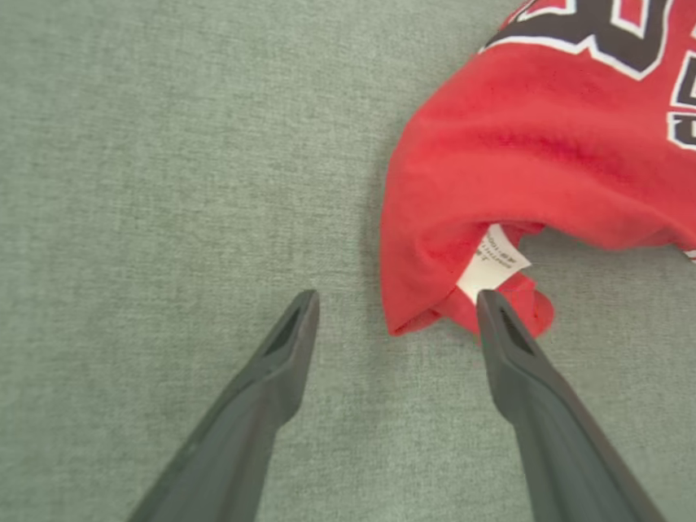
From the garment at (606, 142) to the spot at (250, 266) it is 4.7 in.
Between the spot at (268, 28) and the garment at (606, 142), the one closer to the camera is the garment at (606, 142).
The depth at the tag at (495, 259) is 4.7 in.
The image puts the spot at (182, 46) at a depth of 5.3 in.
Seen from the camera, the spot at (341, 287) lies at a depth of 5.0 in.
